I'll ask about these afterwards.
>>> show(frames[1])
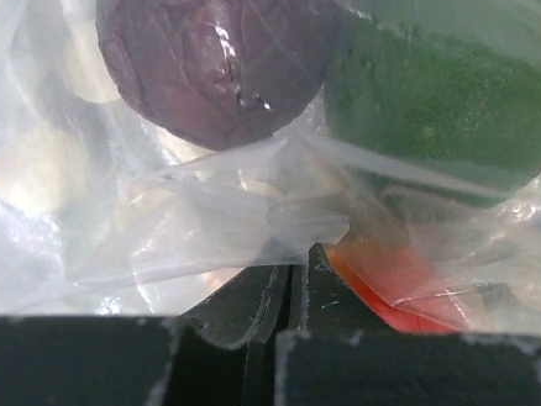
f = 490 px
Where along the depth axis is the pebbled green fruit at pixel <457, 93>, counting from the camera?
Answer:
152 mm
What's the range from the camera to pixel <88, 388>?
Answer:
33 mm
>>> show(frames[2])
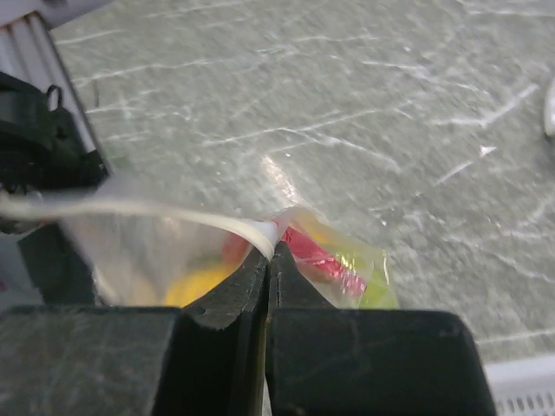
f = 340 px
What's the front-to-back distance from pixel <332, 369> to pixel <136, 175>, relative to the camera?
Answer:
402 mm
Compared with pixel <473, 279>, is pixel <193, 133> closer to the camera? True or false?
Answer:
false
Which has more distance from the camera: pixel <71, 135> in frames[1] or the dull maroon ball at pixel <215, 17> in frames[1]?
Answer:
pixel <71, 135> in frames[1]
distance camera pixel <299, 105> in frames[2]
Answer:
452 mm
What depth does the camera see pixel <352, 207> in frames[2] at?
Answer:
403 mm
